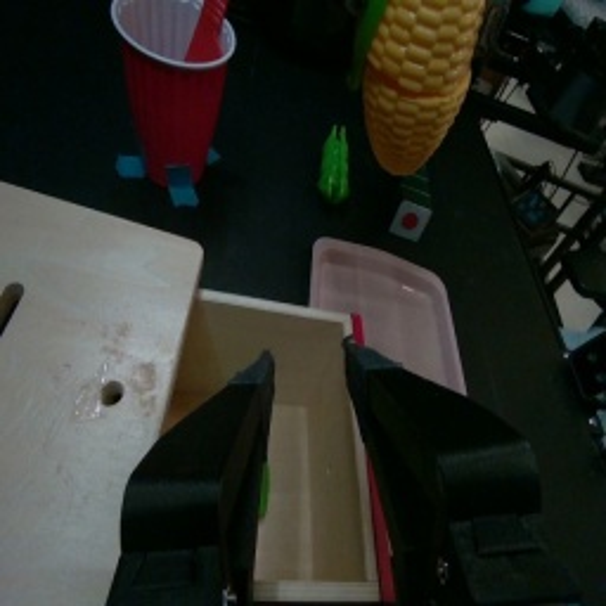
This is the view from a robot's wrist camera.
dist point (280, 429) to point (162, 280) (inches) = 4.8
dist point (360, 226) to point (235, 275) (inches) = 6.0
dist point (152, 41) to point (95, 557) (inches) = 12.7
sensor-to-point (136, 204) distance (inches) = 13.5
